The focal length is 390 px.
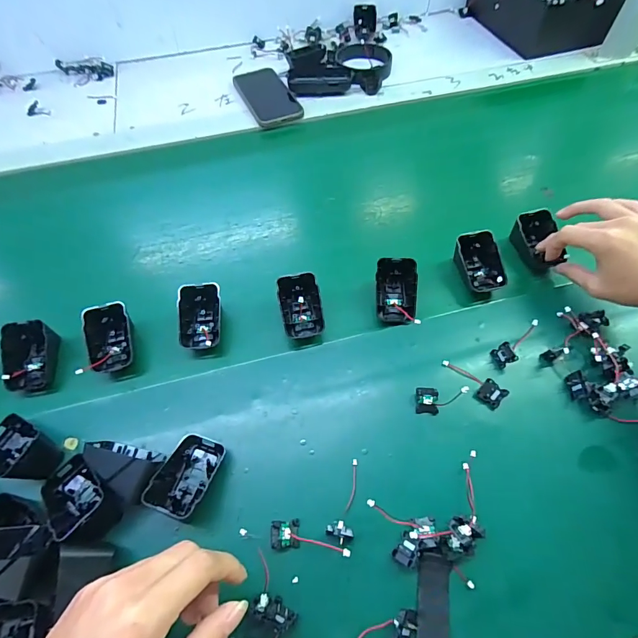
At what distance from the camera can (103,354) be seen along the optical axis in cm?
40.1

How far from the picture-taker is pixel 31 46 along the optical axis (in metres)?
0.696

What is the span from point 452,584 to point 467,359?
0.665ft

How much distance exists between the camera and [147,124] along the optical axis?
0.636 meters

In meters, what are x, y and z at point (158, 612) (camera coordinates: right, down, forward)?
(-0.084, 0.154, 0.203)

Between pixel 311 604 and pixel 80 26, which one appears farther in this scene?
pixel 80 26

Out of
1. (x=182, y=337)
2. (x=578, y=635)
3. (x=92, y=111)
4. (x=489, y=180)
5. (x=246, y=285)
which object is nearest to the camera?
(x=578, y=635)

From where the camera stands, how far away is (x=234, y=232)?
508 mm

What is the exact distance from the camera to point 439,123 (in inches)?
34.94

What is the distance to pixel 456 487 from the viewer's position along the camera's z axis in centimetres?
34.3

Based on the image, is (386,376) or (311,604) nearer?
(311,604)

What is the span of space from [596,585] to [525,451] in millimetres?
107

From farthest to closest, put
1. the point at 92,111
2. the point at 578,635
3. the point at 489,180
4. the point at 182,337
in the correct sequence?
the point at 489,180 → the point at 92,111 → the point at 182,337 → the point at 578,635

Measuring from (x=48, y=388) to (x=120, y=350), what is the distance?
8.5cm

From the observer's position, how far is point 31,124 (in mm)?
634

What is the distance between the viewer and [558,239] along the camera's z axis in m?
0.409

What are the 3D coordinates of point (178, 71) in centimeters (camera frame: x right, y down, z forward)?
(-26.2, -46.2, 72.2)

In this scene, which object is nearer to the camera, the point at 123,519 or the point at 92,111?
the point at 123,519

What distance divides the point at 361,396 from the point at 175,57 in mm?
765

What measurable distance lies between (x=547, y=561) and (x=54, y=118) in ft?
2.891

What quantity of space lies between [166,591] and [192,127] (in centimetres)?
63.5

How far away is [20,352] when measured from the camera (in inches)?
15.88

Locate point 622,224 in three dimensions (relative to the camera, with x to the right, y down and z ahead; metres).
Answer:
(0.287, -0.089, 0.366)
